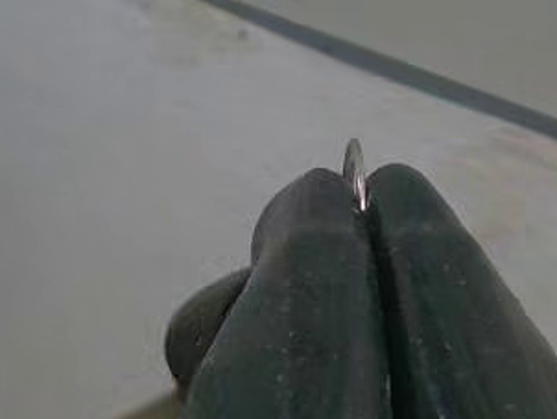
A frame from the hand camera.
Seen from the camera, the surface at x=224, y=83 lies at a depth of 17.2 inches.
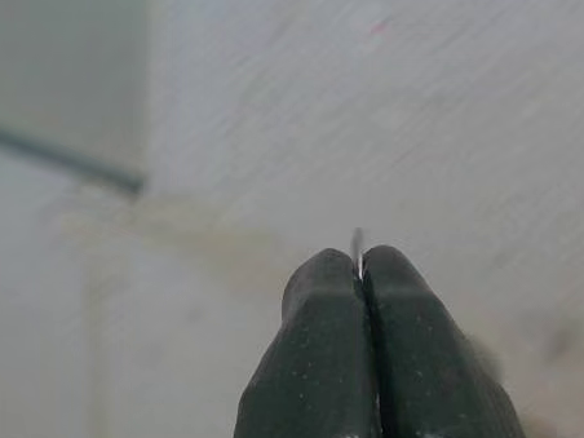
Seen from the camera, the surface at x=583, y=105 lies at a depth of 5.9 inches.
